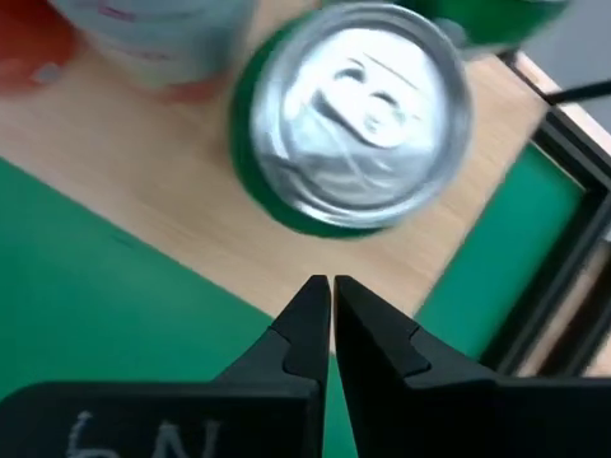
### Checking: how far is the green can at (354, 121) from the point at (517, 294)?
27.6cm

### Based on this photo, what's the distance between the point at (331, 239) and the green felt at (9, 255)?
18.7cm

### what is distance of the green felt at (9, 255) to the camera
23.7cm

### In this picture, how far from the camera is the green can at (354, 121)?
9.8cm

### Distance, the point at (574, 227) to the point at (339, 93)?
29.3cm

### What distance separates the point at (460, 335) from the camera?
31.1cm

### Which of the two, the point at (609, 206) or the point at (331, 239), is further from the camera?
the point at (609, 206)

